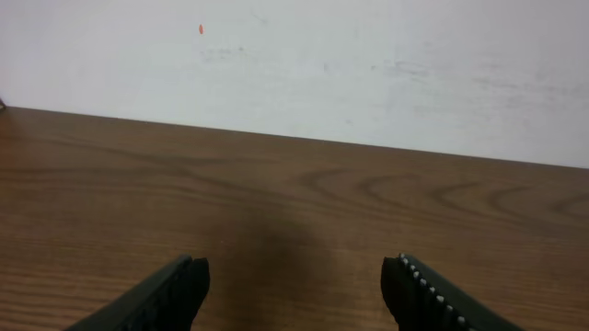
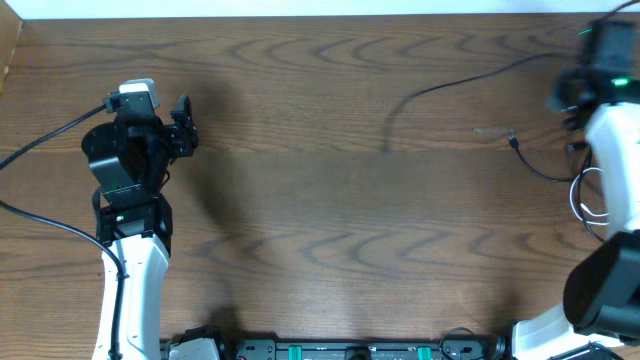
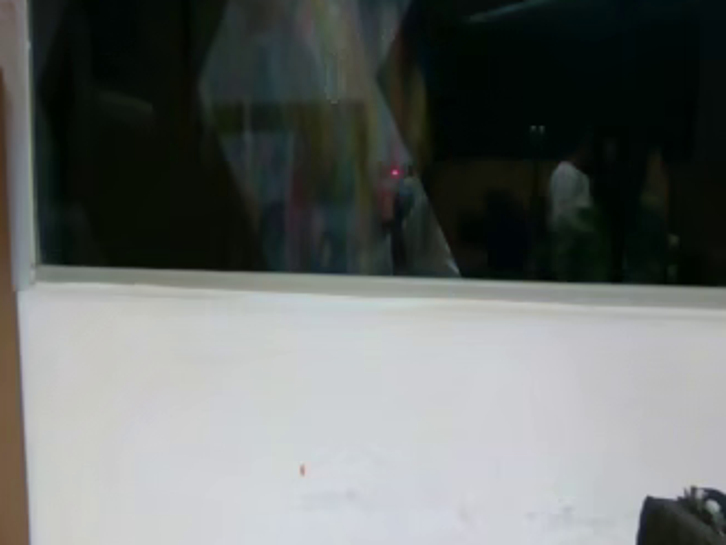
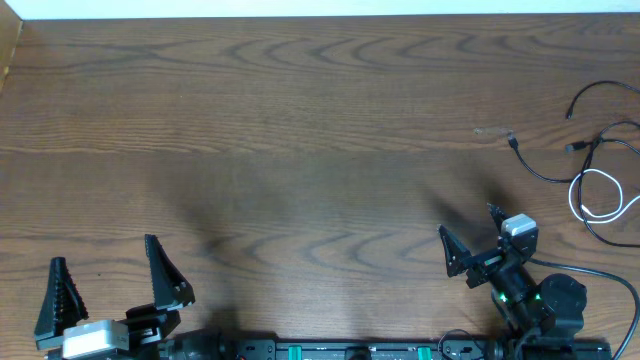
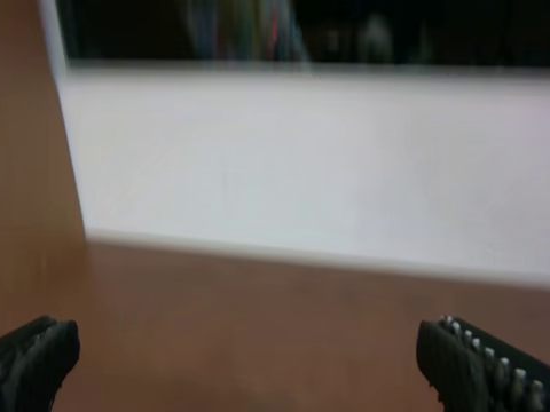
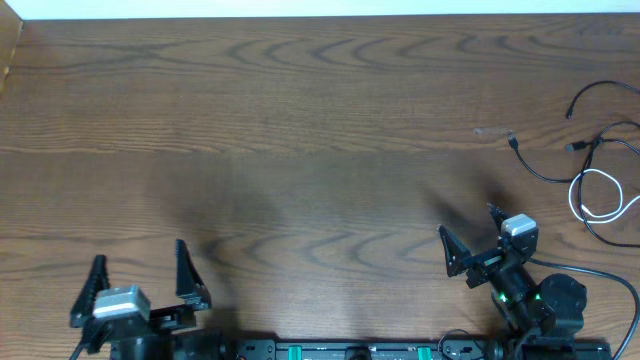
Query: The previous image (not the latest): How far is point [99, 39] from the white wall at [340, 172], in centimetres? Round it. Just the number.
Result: 54
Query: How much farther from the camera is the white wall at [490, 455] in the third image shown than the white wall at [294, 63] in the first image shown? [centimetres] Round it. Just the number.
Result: 32
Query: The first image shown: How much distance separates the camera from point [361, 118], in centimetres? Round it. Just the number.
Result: 50
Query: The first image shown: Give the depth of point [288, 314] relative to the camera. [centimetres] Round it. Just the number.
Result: 32
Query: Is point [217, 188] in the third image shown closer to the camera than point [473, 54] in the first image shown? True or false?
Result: False.
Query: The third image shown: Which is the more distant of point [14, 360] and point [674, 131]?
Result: point [14, 360]
